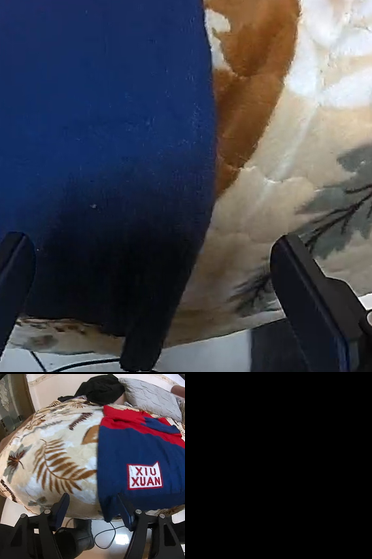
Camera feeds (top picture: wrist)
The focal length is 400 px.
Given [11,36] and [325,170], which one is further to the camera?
[11,36]

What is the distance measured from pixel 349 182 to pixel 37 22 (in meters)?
0.158

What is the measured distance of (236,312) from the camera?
0.223 meters

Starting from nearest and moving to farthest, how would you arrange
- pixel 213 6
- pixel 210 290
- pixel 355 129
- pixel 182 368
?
pixel 355 129 → pixel 213 6 → pixel 210 290 → pixel 182 368

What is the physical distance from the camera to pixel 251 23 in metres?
0.151

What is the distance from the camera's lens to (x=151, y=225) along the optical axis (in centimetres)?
14.1

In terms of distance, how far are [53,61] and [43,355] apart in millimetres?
474

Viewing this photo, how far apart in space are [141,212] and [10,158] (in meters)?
0.059

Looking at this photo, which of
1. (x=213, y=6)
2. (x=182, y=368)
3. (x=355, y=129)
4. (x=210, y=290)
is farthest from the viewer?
(x=182, y=368)

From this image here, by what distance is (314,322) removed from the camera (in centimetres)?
8.8

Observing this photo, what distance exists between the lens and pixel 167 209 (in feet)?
0.457

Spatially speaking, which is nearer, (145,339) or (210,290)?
(145,339)

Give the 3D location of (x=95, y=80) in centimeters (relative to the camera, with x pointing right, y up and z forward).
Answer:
(-3.6, 4.2, 15.3)

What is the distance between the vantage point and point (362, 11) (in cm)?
14.5

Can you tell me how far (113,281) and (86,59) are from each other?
9.1cm

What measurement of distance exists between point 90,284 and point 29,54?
10.4 cm

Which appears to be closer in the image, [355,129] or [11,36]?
[355,129]

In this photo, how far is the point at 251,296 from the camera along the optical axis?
8.14 inches

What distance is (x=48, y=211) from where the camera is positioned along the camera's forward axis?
146 millimetres

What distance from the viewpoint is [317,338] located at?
8.5 cm

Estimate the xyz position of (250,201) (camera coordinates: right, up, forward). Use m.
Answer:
(0.025, -0.006, 0.154)

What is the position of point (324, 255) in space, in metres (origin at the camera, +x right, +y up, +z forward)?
(0.069, -0.036, 0.190)

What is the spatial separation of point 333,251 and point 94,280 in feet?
0.370
